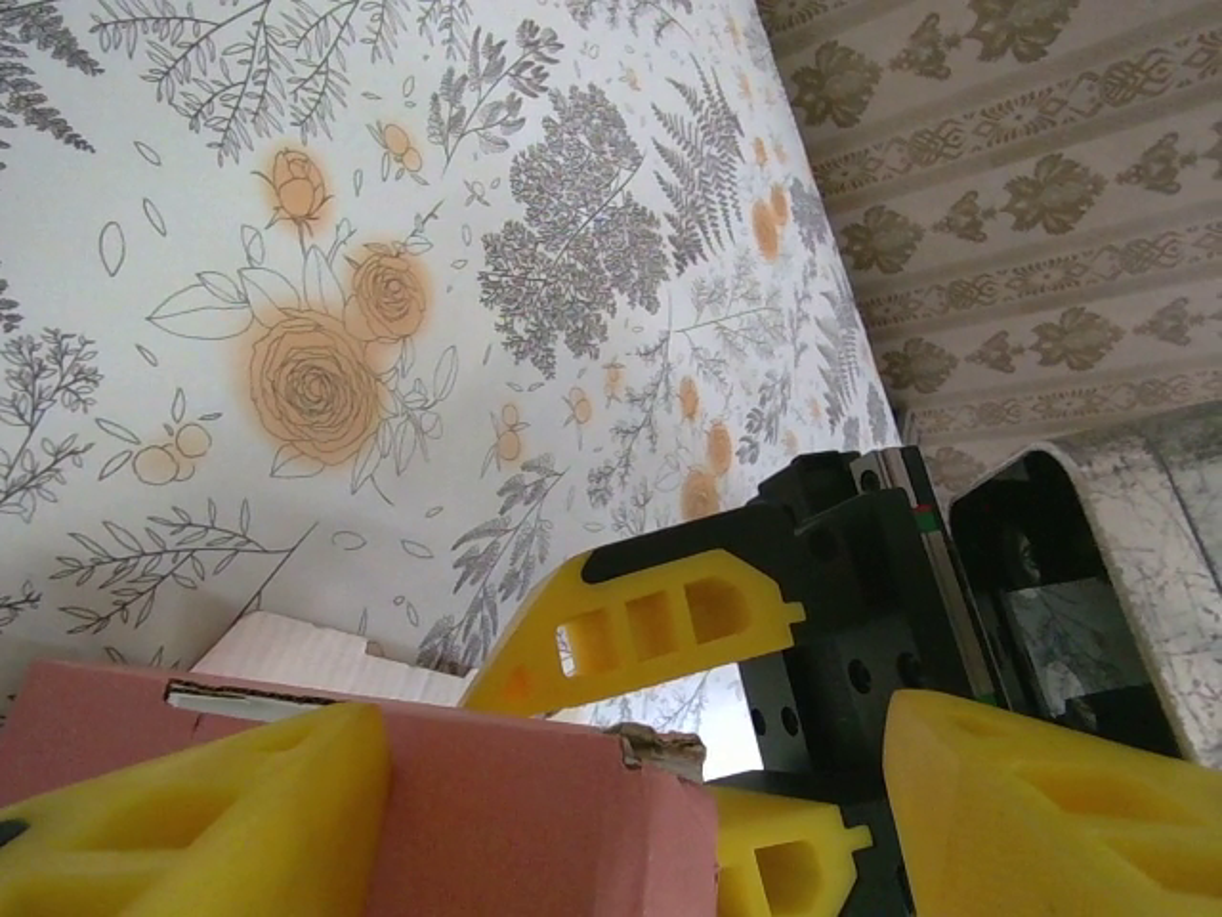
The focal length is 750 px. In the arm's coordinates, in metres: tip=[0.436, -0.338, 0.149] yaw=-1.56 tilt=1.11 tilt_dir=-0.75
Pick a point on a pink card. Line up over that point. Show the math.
Pink card: pixel (518, 824)
Going straight down, the gripper lands at: (631, 731)
Offset right in the picture ≈ -0.011 m
Offset up in the picture ≈ -0.010 m
Picture right, in the arm's axes = (cos(yaw), sin(yaw)) = (cos(-1.56), sin(-1.56)) = (0.011, -1.000)
Picture up, in the arm's axes = (-sin(yaw), cos(yaw)) = (1.000, 0.011)
Move = offset right × picture right + offset up × picture up = -0.011 × (0.011, -1.000) + (-0.010) × (1.000, 0.011) = (-0.010, 0.011) m
Goal = tip + move = (0.436, -0.338) + (-0.010, 0.011) = (0.426, -0.327) m
Length of the move = √((-0.010)² + 0.011²) = 0.015 m
Lined up to begin with (within 0.02 m)? 0.015 < 0.02, so yes
